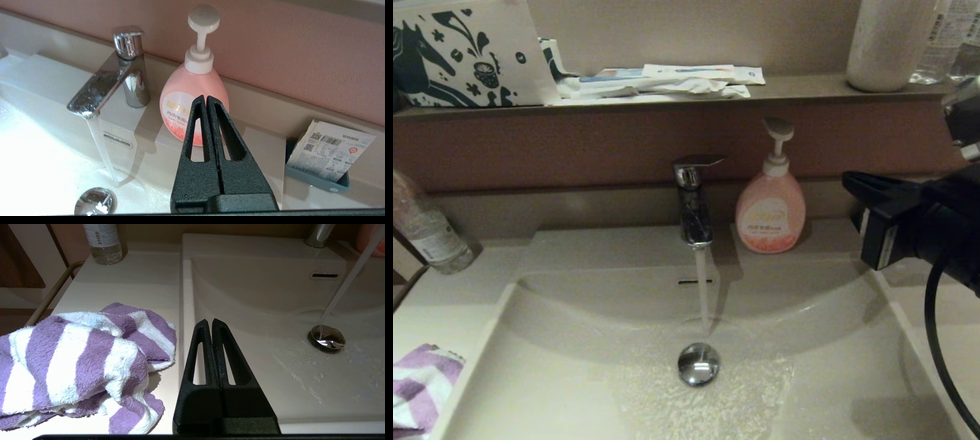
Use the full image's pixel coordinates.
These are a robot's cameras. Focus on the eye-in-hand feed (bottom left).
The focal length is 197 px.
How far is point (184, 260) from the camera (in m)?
0.353
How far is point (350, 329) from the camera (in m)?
0.416
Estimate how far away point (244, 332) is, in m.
0.380
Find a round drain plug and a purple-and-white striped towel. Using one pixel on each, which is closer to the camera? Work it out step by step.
Round drain plug: pixel (327, 338), depth ≈ 37.7 cm
Purple-and-white striped towel: pixel (81, 362), depth ≈ 17.8 cm
Depths: 17.8 < 37.7
Closer to the camera: purple-and-white striped towel
